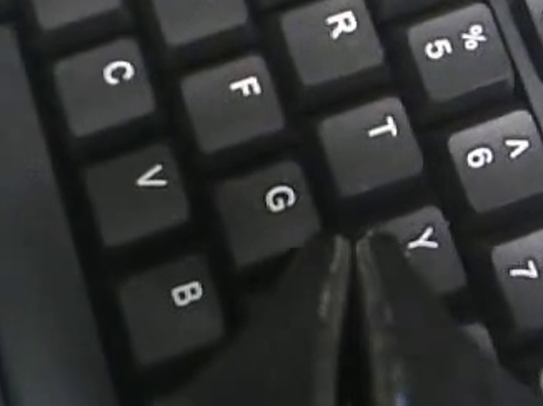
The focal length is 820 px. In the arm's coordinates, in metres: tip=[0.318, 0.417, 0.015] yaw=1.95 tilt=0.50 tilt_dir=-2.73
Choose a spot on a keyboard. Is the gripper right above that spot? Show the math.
Keyboard: at (174, 9)
Where the gripper would land: (351, 333)
Offset right in the image ≈ -0.030 m
Offset up in the image ≈ 0.051 m
Image right, in the arm's axes = (cos(yaw), sin(yaw)) = (cos(1.95), sin(1.95)) = (-0.370, 0.929)
Image up, in the arm's axes = (-sin(yaw), cos(yaw)) = (-0.929, -0.370)
Move = offset right · image right + offset up · image up = -0.030 · (-0.370, 0.929) + 0.051 · (-0.929, -0.370) = (-0.036, -0.047) m
Goal = tip + move = (0.318, 0.417) + (-0.036, -0.047) = (0.282, 0.370) m
Length of the move = √((-0.036)² + (-0.047)²) = 0.059 m
Lined up (within 0.02 m)? 0.059 ≥ 0.02, so no
